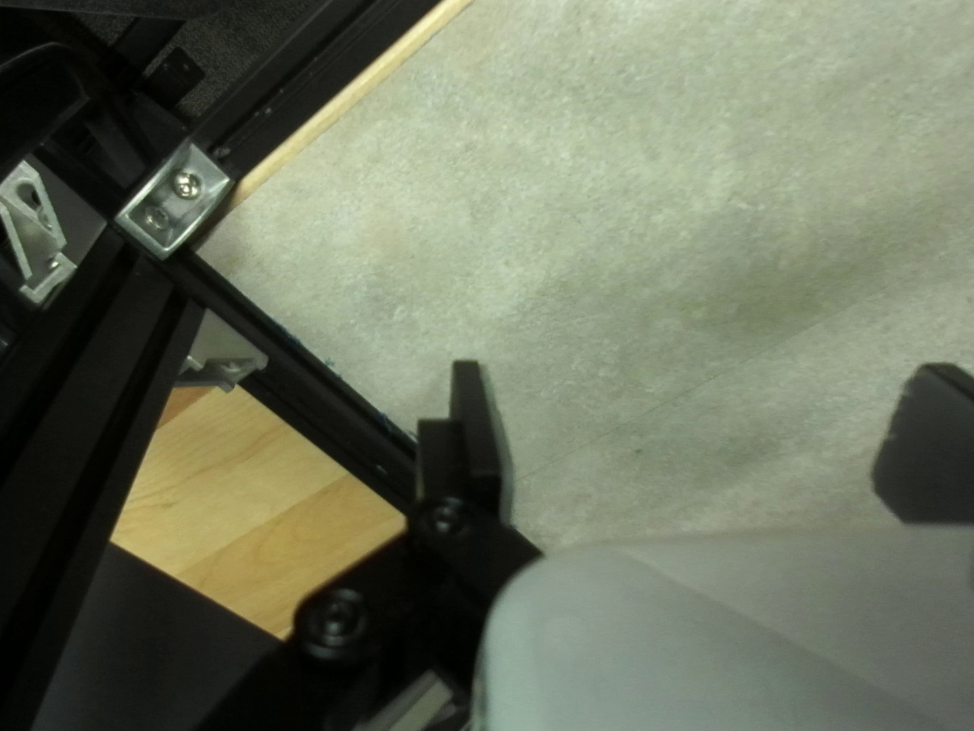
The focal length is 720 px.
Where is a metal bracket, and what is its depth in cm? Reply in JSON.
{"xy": [184, 189], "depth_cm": 23.0}
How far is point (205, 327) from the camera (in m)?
0.236
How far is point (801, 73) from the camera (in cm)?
21.1
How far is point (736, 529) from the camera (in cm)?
34.1
